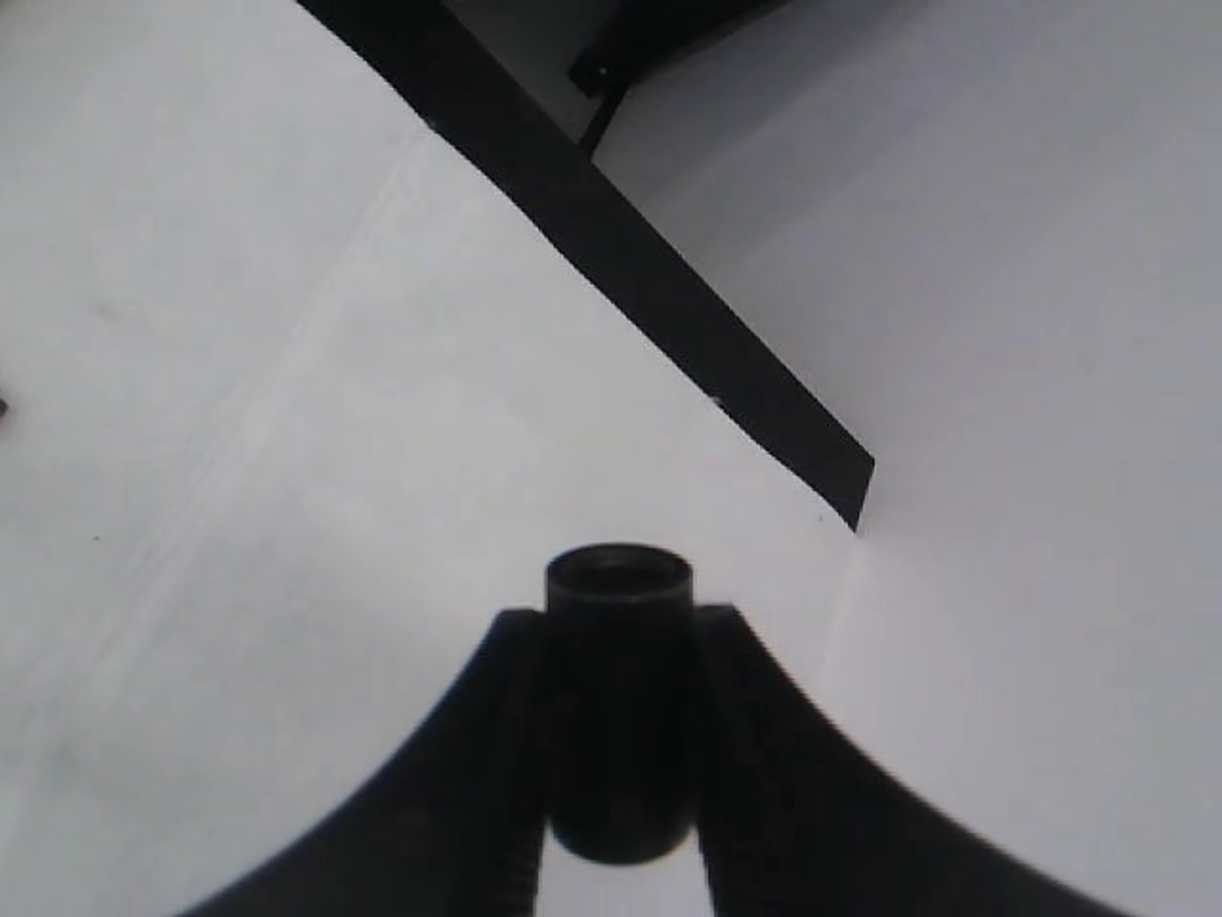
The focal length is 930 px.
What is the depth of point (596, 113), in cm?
147.1
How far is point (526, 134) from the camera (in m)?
0.480
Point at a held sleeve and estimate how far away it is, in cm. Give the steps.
Position in the image: (617, 726)
Opposite edges: (620, 545), (620, 866)
Apparent size = 866 - 545 = 321 px
Physical size: about 3.8 cm
Depth = focal length * physical size / apparent size = 930 * 3.8 / 321 = 11.0 cm
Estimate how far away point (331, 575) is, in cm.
38.5
